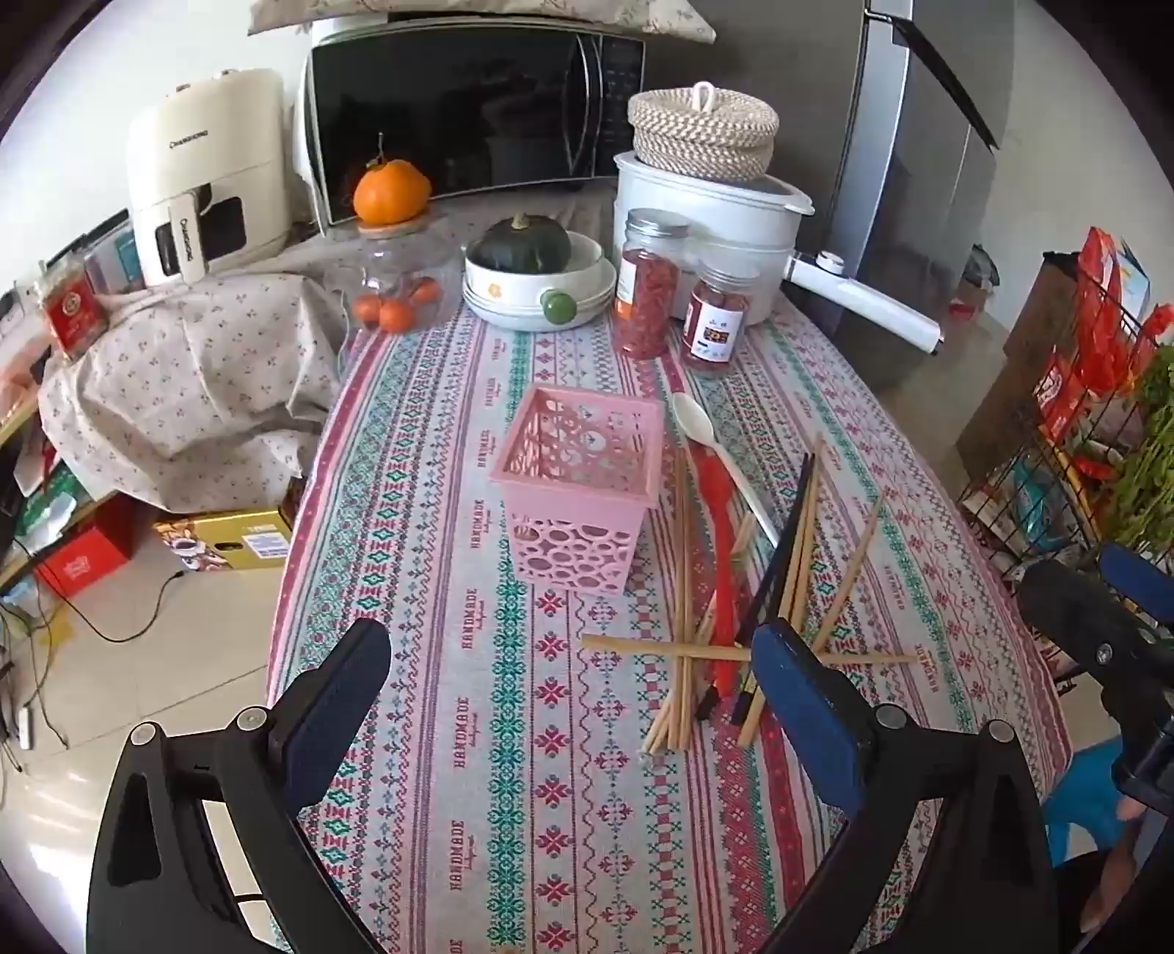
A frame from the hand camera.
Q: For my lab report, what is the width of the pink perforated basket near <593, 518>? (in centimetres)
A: 7cm
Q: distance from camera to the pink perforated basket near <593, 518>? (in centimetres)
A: 22cm
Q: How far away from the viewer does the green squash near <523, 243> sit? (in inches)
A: 16in
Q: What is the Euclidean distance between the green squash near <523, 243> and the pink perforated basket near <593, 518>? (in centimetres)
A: 33cm
